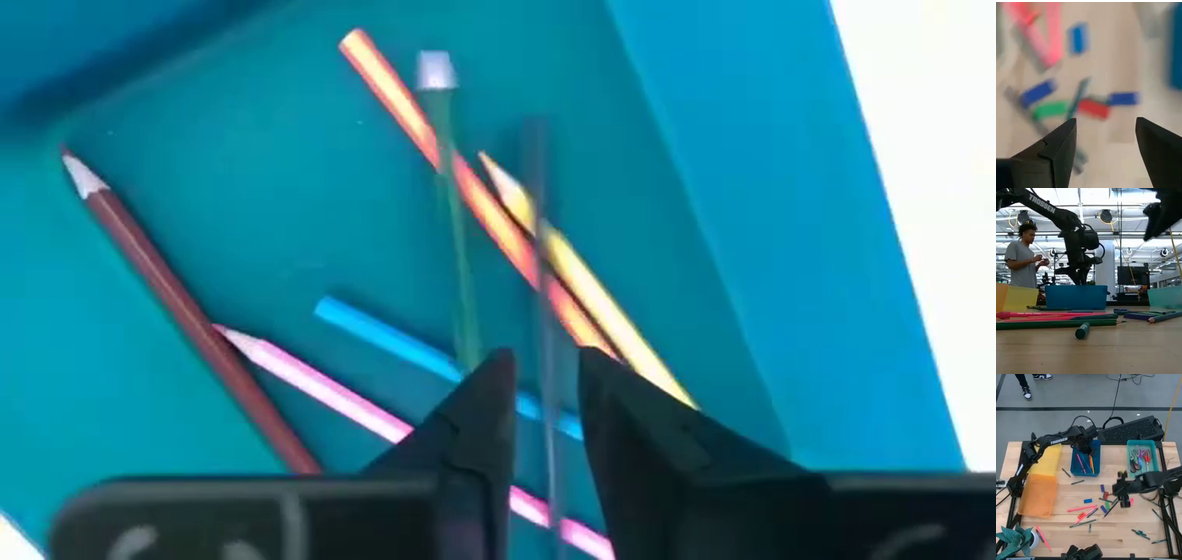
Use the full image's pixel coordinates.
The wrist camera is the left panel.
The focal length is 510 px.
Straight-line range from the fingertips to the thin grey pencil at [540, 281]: 5.0 centimetres.
